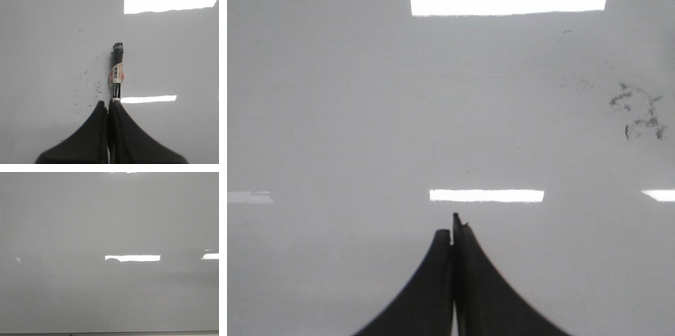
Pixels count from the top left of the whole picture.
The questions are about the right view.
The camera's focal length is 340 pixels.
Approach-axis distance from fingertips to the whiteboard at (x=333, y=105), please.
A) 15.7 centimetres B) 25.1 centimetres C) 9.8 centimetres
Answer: B
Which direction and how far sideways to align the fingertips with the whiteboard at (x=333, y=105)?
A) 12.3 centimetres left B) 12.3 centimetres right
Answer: A
